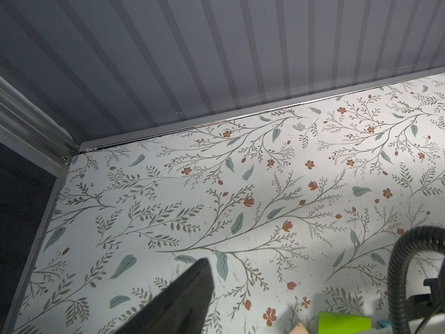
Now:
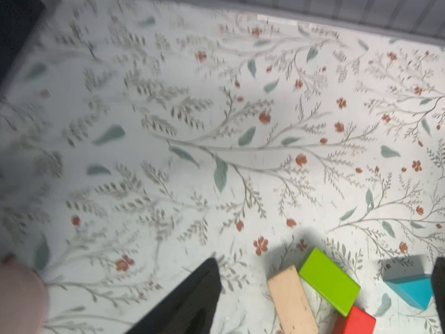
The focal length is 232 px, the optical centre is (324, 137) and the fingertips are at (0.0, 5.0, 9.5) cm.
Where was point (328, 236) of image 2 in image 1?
[327, 285]
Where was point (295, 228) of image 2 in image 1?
[296, 289]
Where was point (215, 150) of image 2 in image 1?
[213, 245]
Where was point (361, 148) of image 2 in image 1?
[336, 196]
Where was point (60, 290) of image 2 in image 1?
out of view
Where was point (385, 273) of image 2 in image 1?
[385, 300]
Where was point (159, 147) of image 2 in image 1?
[166, 260]
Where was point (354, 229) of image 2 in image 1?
[348, 270]
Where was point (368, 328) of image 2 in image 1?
out of view
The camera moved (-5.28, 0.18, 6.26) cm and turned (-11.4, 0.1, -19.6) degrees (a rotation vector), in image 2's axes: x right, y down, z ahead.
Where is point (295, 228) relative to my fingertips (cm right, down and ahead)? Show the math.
Match in image 1: (296, 289)
Lens distortion: small, but non-square pixels can throw off triangulation
Depth by eye ≈ 26.8 cm
Right of the camera ≈ -3.4 cm
Down from the camera ≈ 9.8 cm
From the fingertips = (right, down, depth) - fingertips = (-3.4, 9.8, 26.8) - (0.0, 5.0, 9.5) = (-3.4, 4.8, 17.3) cm
Would closing now pinch that exact spot? no
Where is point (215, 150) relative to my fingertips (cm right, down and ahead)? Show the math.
Match in image 1: (213, 245)
Lens distortion: small, but non-square pixels can throw off triangulation
Depth by eye ≈ 28.3 cm
Right of the camera ≈ -13.3 cm
Down from the camera ≈ 1.4 cm
From the fingertips = (right, down, depth) - fingertips = (-13.3, 1.4, 28.3) - (0.0, 5.0, 9.5) = (-13.3, -3.6, 18.8) cm
Would closing now pinch that exact spot? no
